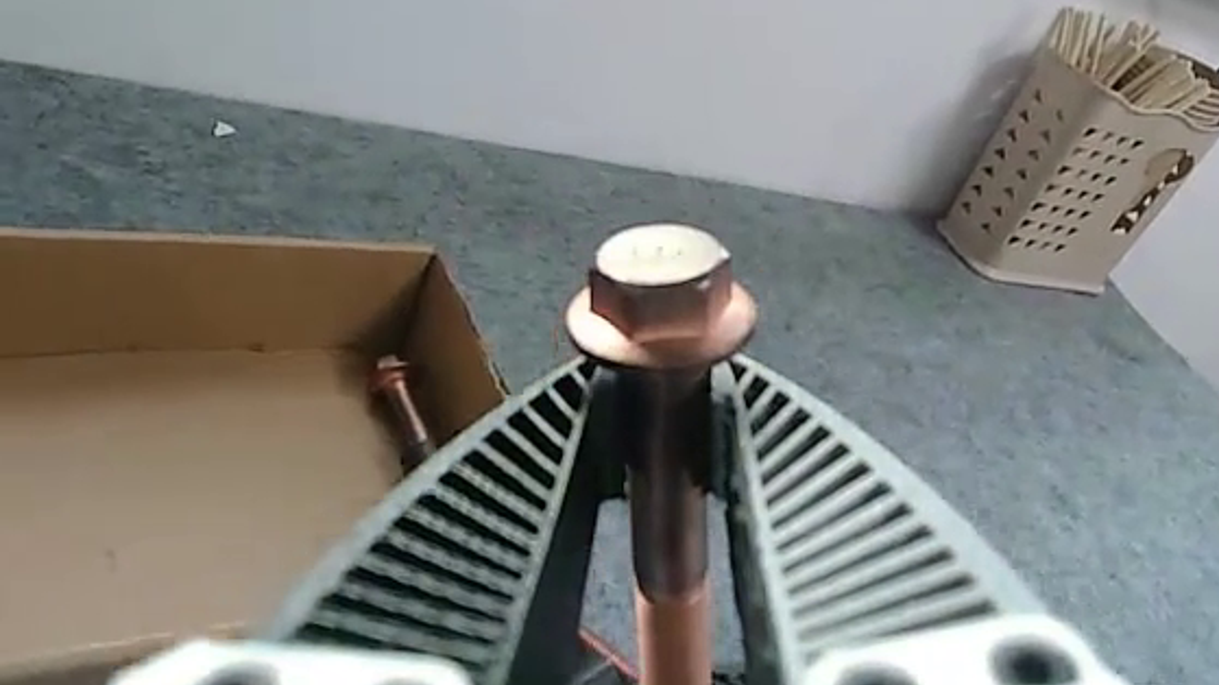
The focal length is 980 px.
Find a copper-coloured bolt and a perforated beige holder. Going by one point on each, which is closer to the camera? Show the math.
Copper-coloured bolt: at (389, 374), depth ≈ 36.9 cm
Perforated beige holder: at (1078, 171), depth ≈ 66.7 cm
Comparison: 36.9 < 66.7
Closer: copper-coloured bolt
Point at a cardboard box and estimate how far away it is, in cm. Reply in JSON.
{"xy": [197, 443], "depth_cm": 32.3}
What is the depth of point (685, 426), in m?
0.114
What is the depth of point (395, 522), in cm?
9.4
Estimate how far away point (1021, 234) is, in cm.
68.7
